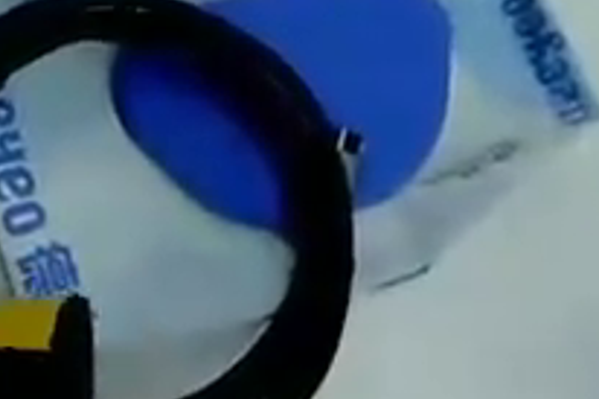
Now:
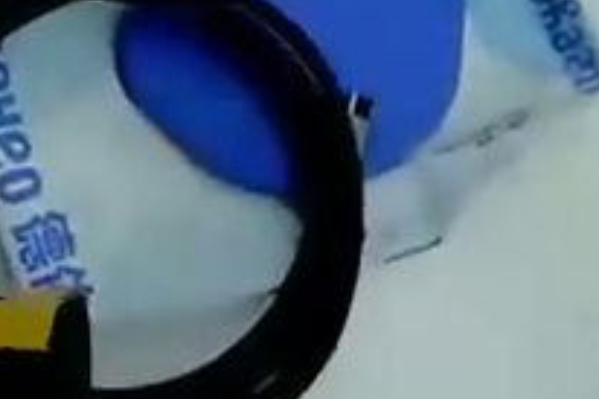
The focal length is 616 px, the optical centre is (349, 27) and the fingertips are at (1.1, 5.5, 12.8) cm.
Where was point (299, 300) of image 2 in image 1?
[291, 328]
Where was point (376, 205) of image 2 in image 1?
[366, 235]
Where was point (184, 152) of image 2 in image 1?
[181, 187]
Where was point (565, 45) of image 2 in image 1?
[550, 77]
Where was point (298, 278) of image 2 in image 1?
[290, 305]
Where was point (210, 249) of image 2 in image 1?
[206, 278]
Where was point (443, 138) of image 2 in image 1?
[430, 170]
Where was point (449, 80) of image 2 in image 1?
[436, 113]
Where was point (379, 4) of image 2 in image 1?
[369, 40]
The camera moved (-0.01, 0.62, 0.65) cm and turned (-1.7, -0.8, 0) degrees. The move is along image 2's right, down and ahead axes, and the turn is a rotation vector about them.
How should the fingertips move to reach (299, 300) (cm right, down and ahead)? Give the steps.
Match in image 1: (291, 328)
Lens distortion: too large to triangulate
Depth ≈ 15.7 cm
Right of the camera ≈ -1.4 cm
Down from the camera ≈ 7.5 cm
Offset = (right, down, depth) - fingertips = (-1.4, 7.5, 15.7) - (1.1, 5.5, 12.8) = (-2.5, 2.0, 2.9) cm
If I closed now, would that point be between the fingertips? no
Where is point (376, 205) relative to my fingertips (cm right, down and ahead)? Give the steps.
Match in image 1: (366, 235)
Lens distortion: too large to triangulate
Depth ≈ 17.4 cm
Right of the camera ≈ 0.8 cm
Down from the camera ≈ 5.2 cm
Offset = (right, down, depth) - fingertips = (0.8, 5.2, 17.4) - (1.1, 5.5, 12.8) = (-0.3, -0.3, 4.6) cm
If I closed now, would that point be between the fingertips? no
